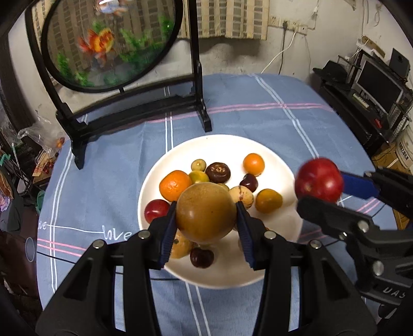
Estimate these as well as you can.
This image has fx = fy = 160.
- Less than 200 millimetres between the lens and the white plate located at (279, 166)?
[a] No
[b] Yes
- [a]
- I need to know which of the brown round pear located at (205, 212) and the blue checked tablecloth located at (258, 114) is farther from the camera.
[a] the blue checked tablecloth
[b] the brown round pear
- [a]
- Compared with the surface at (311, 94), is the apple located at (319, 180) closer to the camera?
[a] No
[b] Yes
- [b]
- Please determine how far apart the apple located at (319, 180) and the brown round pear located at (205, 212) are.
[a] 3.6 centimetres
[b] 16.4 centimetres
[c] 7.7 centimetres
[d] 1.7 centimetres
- [c]
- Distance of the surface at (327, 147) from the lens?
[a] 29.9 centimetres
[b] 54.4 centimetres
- [a]
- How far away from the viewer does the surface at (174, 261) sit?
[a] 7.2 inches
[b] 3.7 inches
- [a]
